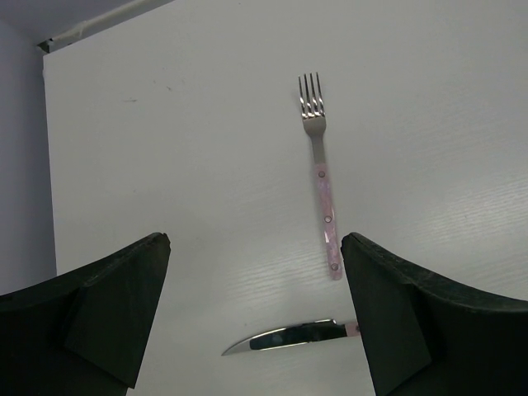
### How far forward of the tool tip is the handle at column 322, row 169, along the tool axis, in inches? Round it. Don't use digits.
six inches

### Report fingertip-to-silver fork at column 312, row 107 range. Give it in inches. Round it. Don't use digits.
nine inches

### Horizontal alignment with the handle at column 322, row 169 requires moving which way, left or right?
right

